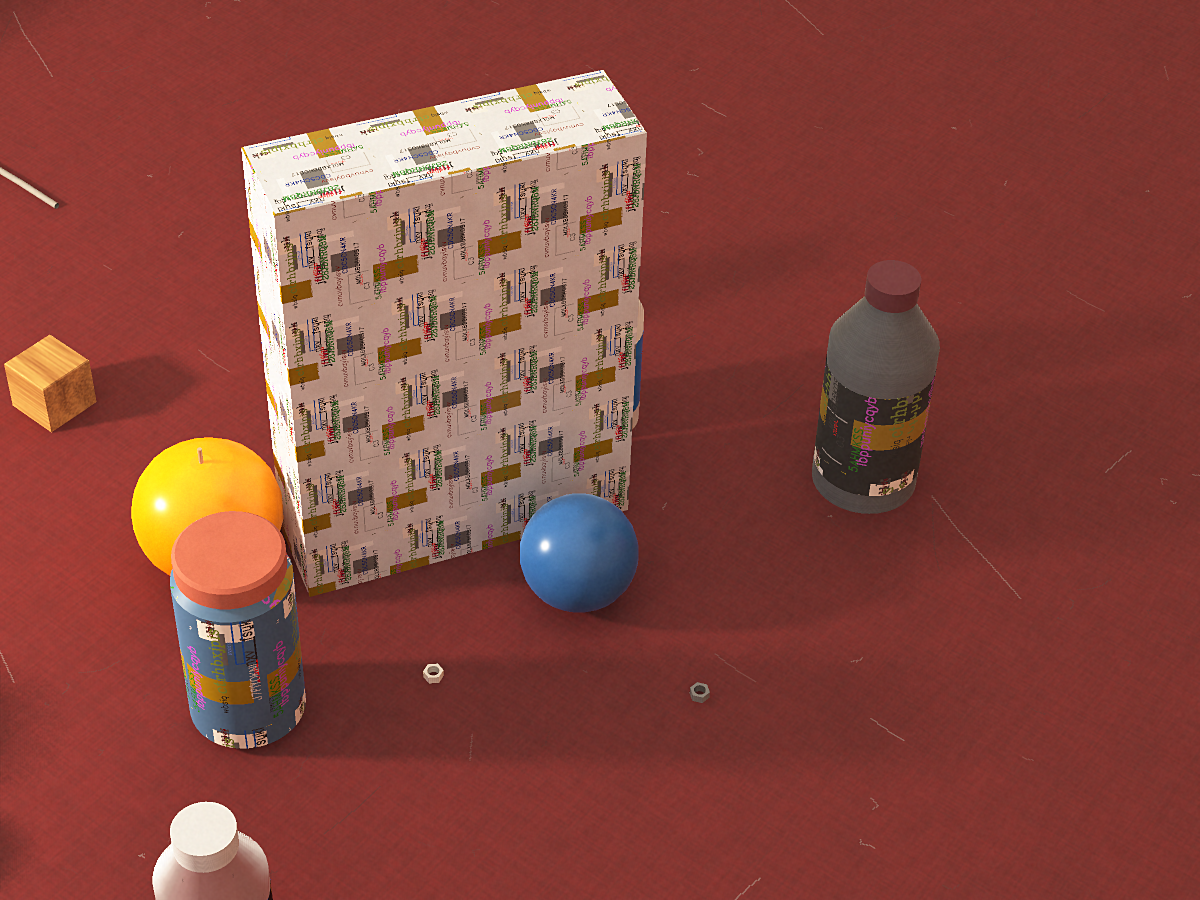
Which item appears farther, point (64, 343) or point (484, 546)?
point (64, 343)

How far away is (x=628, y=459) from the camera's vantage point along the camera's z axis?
1.319 metres

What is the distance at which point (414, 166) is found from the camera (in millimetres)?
1130

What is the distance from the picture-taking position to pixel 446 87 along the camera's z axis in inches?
64.81

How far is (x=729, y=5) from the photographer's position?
1.730m

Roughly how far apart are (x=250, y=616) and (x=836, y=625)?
342 mm

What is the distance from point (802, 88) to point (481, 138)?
0.559 metres

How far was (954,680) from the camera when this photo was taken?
1.264 metres

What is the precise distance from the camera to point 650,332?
1.463 meters

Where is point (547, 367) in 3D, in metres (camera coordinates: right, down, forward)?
(-0.029, -0.045, 1.243)

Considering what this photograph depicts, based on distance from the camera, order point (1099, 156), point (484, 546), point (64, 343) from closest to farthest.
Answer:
1. point (484, 546)
2. point (64, 343)
3. point (1099, 156)

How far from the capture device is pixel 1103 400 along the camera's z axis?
4.688 ft

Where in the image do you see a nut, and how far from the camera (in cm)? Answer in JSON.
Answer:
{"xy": [699, 688], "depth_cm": 125.2}

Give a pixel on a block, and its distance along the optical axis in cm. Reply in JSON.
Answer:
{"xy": [50, 383], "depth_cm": 136.3}

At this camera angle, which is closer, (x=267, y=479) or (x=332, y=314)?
(x=332, y=314)

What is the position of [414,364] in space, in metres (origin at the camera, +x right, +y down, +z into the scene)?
(-0.098, -0.045, 1.203)

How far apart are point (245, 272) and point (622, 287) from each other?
1.200ft

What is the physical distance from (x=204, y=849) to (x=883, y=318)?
48.4 cm

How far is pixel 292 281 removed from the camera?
1.133m
